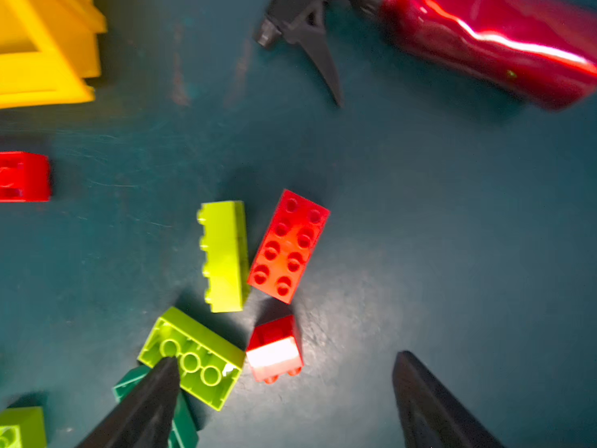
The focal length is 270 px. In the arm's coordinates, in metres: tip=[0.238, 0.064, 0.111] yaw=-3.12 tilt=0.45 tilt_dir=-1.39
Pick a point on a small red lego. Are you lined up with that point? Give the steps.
Small red lego: pixel (273, 337)
Spot straight below the gripper: (282, 295)
Error right in the picture ~ -0.006 m
Error up in the picture ~ -0.025 m
Picture right, in the arm's axes = (cos(yaw), sin(yaw)) = (cos(-3.12), sin(-3.12)) = (-1.000, -0.022)
Picture up, in the arm's axes = (-sin(yaw), cos(yaw)) = (0.022, -1.000)
Move = error right * picture right + error up * picture up = -0.006 * (-1.000, -0.022) + (-0.025) * (0.022, -1.000) = (0.005, 0.025) m
New position = tip + move = (0.238, 0.064) + (0.005, 0.025) = (0.243, 0.089) m
Length of the move = sqrt(0.005**2 + 0.025**2) = 0.025 m
Lined up (within 0.02 m)? 0.025 >= 0.02, so no
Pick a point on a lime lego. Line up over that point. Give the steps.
Lime lego: pixel (206, 352)
Spot straight below the gripper: (282, 295)
Error right in the picture ~ -0.054 m
Error up in the picture ~ -0.041 m
Picture right, in the arm's axes = (cos(yaw), sin(yaw)) = (cos(-3.12), sin(-3.12)) = (-1.000, -0.022)
Picture up, in the arm's axes = (-sin(yaw), cos(yaw)) = (0.022, -1.000)
Move = error right * picture right + error up * picture up = -0.054 * (-1.000, -0.022) + (-0.041) * (0.022, -1.000) = (0.053, 0.042) m
New position = tip + move = (0.238, 0.064) + (0.053, 0.042) = (0.291, 0.106) m
Length of the move = sqrt(0.053**2 + 0.042**2) = 0.068 m
Lined up before moving (within 0.02 m)? 0.068 >= 0.02, so no
